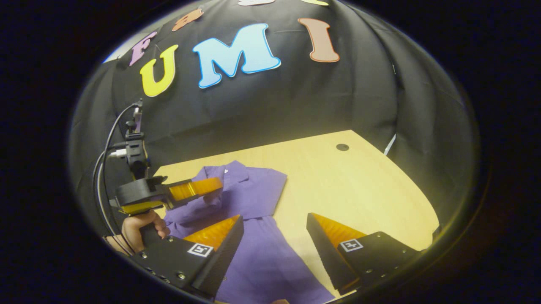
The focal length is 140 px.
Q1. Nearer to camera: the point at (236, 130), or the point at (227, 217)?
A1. The point at (227, 217).

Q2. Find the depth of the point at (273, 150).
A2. 54.7 cm.

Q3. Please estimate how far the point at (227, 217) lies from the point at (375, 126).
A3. 72.8 cm.

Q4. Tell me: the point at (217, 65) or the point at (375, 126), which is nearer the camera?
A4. The point at (217, 65).

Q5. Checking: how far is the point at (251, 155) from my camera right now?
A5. 55.1 cm.

